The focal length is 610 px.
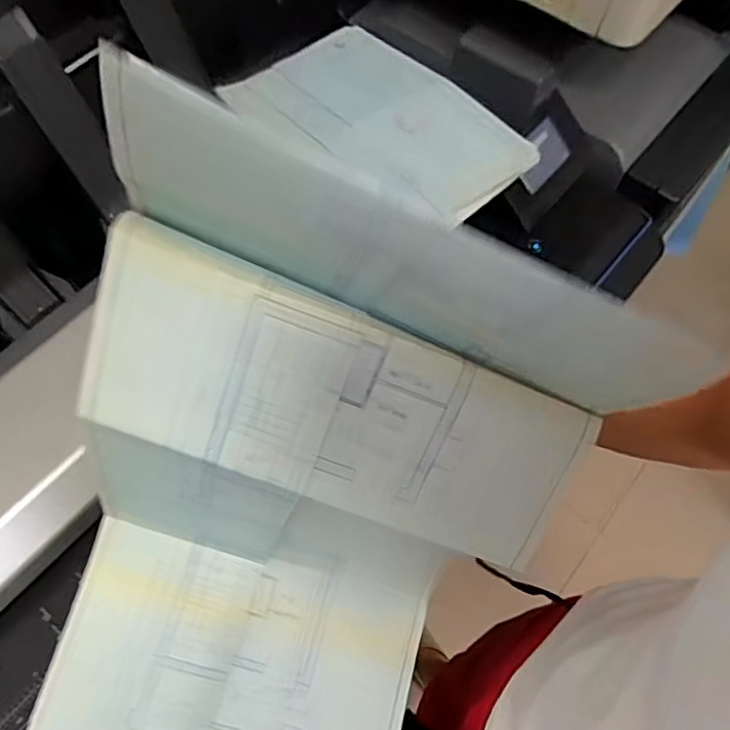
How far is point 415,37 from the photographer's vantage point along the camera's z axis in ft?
3.776

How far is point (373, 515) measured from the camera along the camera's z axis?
0.382 metres

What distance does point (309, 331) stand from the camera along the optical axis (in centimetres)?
35.0

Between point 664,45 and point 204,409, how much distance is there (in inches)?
42.20

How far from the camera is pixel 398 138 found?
0.739 m

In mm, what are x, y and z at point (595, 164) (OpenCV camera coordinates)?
(290, -240, 880)

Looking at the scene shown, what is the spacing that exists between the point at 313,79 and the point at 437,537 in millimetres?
592

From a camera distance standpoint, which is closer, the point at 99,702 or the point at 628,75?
the point at 99,702

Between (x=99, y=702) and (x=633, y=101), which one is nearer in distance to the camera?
(x=99, y=702)

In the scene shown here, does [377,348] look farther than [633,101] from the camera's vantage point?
No

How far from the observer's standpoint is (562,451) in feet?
1.225

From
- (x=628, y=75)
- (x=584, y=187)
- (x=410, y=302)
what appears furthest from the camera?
(x=628, y=75)

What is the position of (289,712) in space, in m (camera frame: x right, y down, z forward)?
(-0.067, 0.308, 0.482)

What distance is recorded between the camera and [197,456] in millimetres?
365

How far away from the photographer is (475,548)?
1.260 feet

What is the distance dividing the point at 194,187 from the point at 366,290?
101 millimetres

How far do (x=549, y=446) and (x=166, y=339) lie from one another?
233mm

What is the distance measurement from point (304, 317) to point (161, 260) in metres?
0.082

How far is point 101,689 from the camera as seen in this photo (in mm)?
449

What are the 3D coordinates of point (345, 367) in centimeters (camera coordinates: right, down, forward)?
(-1.3, 0.6, 35.7)

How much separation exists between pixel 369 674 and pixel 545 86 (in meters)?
0.882

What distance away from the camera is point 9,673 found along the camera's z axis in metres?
0.478

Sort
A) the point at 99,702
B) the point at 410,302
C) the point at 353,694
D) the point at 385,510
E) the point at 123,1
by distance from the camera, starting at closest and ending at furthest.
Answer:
the point at 410,302 → the point at 385,510 → the point at 99,702 → the point at 353,694 → the point at 123,1
